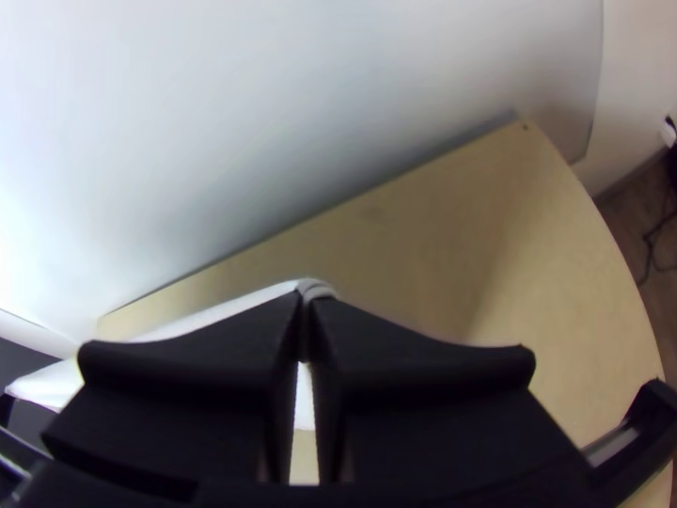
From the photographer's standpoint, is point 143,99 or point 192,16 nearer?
point 192,16

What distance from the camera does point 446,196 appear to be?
0.454 meters

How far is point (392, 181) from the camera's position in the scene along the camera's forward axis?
19.96 inches

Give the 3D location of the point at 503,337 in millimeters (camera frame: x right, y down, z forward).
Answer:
(203, 107, 353)

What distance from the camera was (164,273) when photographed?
0.651 m

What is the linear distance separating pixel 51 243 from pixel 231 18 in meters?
0.561

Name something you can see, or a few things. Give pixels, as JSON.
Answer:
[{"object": "shirt", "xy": [209, 318]}]

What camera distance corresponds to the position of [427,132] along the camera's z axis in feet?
1.577

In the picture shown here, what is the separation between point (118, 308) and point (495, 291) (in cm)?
89.5

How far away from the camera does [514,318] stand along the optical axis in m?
0.353

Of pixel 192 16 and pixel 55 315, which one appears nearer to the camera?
pixel 192 16

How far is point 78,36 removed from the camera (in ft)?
0.667

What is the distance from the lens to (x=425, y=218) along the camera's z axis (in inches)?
17.99

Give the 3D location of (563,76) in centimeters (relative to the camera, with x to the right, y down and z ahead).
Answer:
(42.7, -30.2, 41.8)

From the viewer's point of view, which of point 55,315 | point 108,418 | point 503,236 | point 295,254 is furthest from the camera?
point 55,315

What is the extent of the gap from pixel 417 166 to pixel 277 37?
33.2 cm

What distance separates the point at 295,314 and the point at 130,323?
32.38 inches

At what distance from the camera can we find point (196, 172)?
0.438 meters
